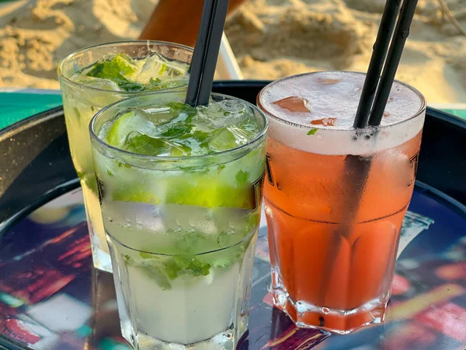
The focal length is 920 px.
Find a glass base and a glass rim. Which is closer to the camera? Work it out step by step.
Glass base: pixel (328, 314), depth ≈ 49.6 cm
Glass rim: pixel (175, 159), depth ≈ 41.5 cm
Comparison: 41.5 < 49.6
Answer: glass rim
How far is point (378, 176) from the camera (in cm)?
45.8
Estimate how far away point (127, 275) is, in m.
0.471
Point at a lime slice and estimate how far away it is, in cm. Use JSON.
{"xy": [190, 193], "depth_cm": 42.5}
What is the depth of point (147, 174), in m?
0.423
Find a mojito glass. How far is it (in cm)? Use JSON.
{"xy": [337, 197], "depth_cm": 46.0}
